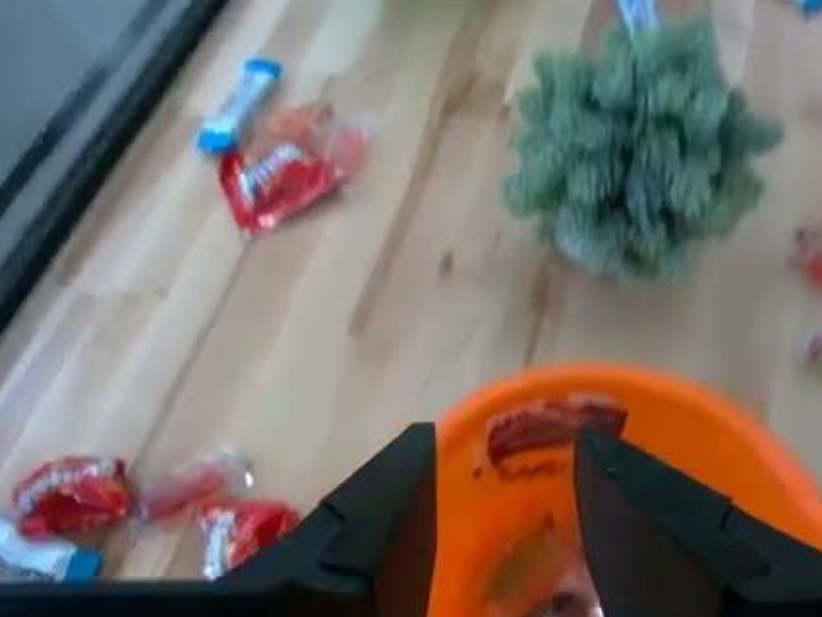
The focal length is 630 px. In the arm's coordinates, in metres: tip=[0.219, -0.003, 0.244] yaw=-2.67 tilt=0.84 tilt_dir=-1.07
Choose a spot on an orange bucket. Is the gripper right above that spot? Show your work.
Orange bucket: pixel (687, 426)
Where the gripper would land: (488, 598)
Error right in the picture ≈ 0.078 m
Error up in the picture ≈ 0.052 m
Picture right, in the arm's axes = (cos(yaw), sin(yaw)) = (cos(-2.67), sin(-2.67)) = (-0.891, -0.454)
Picture up, in the arm's axes = (-sin(yaw), cos(yaw)) = (0.454, -0.891)
Move = error right · picture right + error up · picture up = 0.078 · (-0.891, -0.454) + 0.052 · (0.454, -0.891) = (-0.046, -0.082) m
Target = tip + move = (0.219, -0.003) + (-0.046, -0.082) = (0.173, -0.085) m
Length of the move = √((-0.046)² + (-0.082)²) = 0.094 m
Lined up (within 0.02 m)? 0.094 ≥ 0.02, so no
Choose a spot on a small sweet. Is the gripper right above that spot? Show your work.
Small sweet: pixel (72, 498)
Where the gripper would land: (488, 598)
Error right in the picture ≈ -0.228 m
Error up in the picture ≈ 0.051 m
Picture right, in the arm's axes = (cos(yaw), sin(yaw)) = (cos(-2.67), sin(-2.67)) = (-0.891, -0.454)
Picture up, in the arm's axes = (-sin(yaw), cos(yaw)) = (0.454, -0.891)
Move = error right · picture right + error up · picture up = -0.228 · (-0.891, -0.454) + 0.051 · (0.454, -0.891) = (0.226, 0.058) m
Target = tip + move = (0.219, -0.003) + (0.226, 0.058) = (0.445, 0.055) m
Length of the move = √(0.226² + 0.058²) = 0.233 m
Lined up (within 0.02 m)? 0.233 ≥ 0.02, so no
